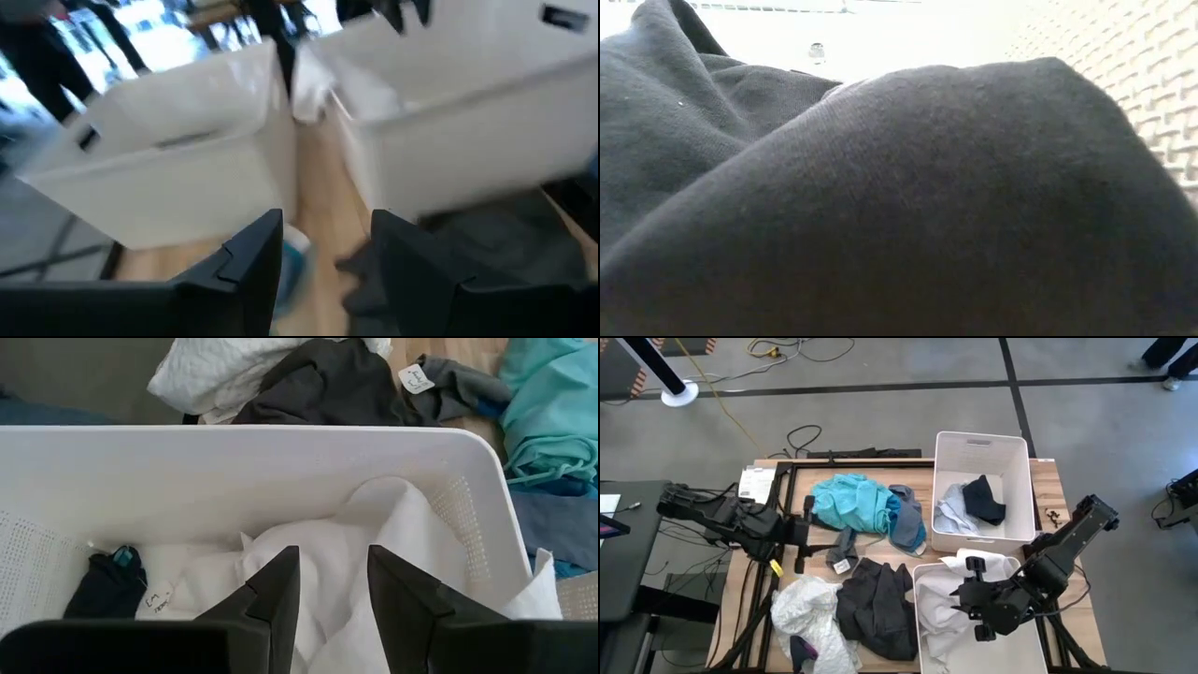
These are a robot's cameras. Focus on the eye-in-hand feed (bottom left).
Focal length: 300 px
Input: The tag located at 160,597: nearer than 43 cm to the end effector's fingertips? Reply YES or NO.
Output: YES
